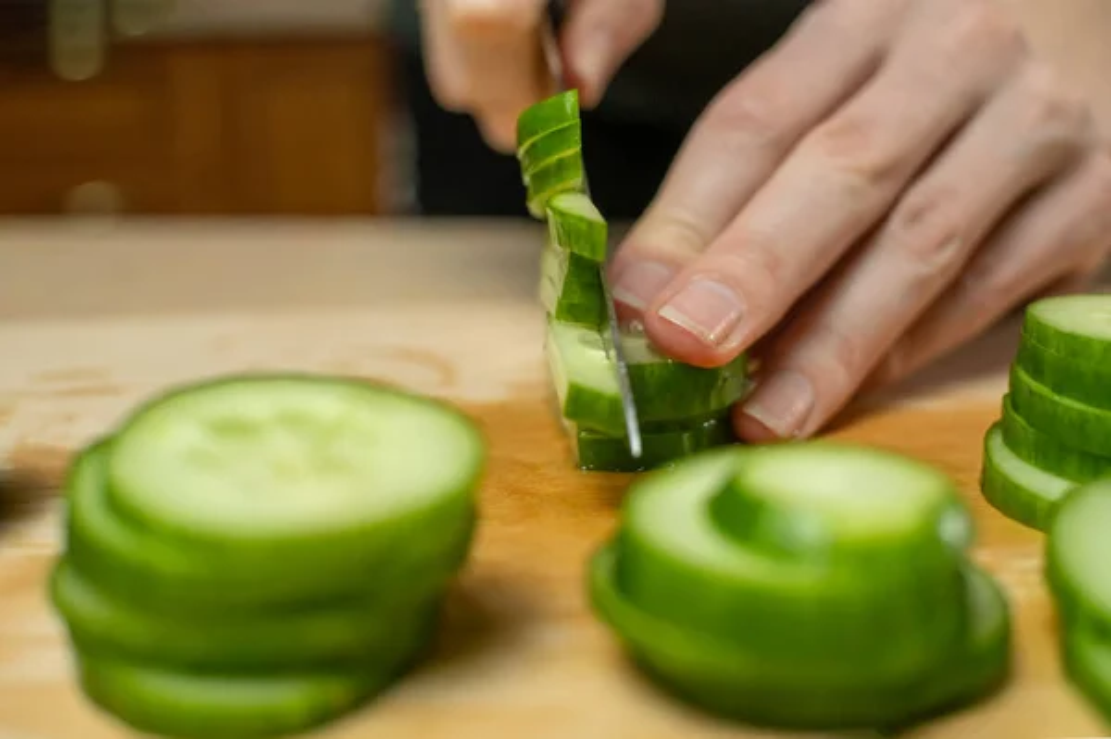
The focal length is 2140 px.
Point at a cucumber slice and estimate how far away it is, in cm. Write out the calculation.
Position in the image: (239, 630)
Opposite edges: (65, 623), (428, 630)
Span in pixels = sqrt((428 - 65)**2 + (630 - 623)**2) = 363 px
Physical span ~ 4.1 cm
Depth = focal length * physical span / span in pixels = 2140 * 4.1 / 363 = 24.2 cm
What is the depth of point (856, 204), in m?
0.351
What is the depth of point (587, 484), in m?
0.318
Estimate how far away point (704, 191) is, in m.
0.360
